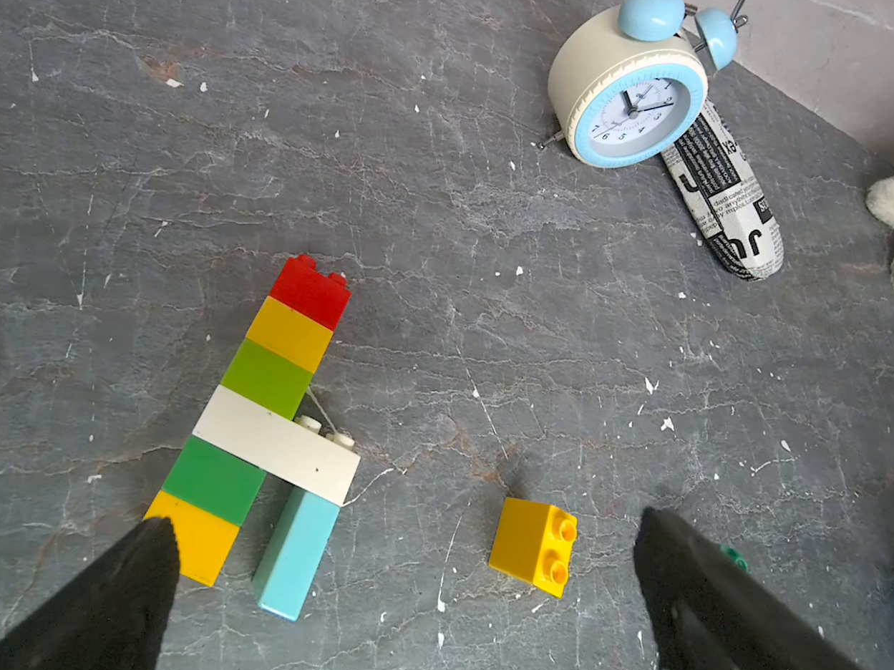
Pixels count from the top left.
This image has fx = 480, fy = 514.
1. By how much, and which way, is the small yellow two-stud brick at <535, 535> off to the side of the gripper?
right: 5.7 centimeters
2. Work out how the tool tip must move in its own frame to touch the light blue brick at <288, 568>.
left: 4.4 centimeters, down: 8.2 centimeters and forward: 5.1 centimeters
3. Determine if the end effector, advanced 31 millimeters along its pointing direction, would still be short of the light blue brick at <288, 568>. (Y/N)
Y
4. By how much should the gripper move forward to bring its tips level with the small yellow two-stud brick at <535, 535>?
8.2 centimeters
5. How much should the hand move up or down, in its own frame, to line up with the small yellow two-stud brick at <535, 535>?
down: 10.7 centimeters
